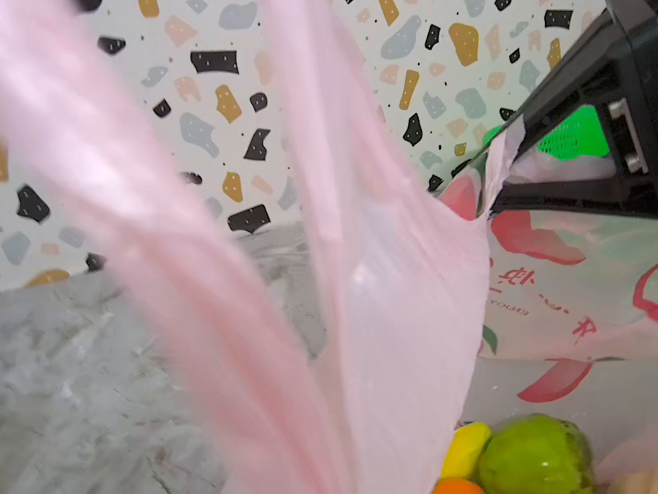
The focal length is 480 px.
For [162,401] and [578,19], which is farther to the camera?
[578,19]

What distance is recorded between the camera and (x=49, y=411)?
1.418 feet

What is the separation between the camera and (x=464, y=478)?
0.290 m

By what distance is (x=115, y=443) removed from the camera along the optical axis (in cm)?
39.8

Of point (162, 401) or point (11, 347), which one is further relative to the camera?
point (11, 347)

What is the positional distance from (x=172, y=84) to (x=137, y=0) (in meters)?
0.081

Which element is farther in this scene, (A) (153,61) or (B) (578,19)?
(B) (578,19)

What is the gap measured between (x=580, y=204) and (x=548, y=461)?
166mm

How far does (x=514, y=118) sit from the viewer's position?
7.51 inches

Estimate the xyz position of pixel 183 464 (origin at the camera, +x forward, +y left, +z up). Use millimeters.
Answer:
(377, 115, -164)

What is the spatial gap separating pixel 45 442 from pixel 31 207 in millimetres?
282

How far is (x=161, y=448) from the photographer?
0.391m

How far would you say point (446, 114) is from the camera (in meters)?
0.719

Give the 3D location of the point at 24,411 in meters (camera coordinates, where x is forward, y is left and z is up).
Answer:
(0.434, 0.269, -0.139)

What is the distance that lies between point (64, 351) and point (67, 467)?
141mm

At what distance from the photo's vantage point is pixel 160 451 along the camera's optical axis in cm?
38.8

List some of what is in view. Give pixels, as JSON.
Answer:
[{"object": "pink plastic bag", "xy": [76, 156]}]

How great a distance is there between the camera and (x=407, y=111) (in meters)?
0.697
